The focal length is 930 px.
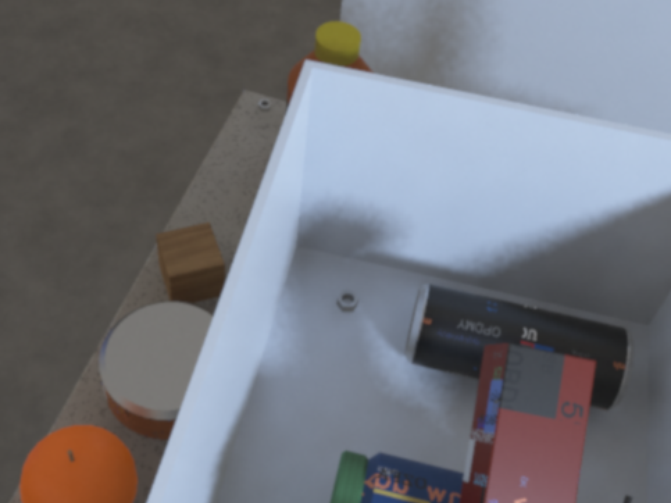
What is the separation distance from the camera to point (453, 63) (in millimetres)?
1130

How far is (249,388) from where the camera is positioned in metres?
0.58

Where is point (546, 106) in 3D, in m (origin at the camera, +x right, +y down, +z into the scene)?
(0.255, -0.176, 1.137)

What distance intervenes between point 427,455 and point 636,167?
0.21m

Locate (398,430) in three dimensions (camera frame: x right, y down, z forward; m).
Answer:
(0.039, 0.111, 0.584)

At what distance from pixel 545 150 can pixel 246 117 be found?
11.07 inches

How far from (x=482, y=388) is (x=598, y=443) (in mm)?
175

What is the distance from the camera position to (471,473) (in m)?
0.44

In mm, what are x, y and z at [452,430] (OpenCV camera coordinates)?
(73, 112, 587)

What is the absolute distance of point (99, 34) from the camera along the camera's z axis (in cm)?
172.9

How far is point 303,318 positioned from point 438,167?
139mm

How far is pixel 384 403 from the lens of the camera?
23.39 inches

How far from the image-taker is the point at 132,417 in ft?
1.80

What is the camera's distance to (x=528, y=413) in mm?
426

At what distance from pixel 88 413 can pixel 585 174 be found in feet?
1.10

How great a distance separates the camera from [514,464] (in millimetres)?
422

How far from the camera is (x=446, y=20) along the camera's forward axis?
1.09m
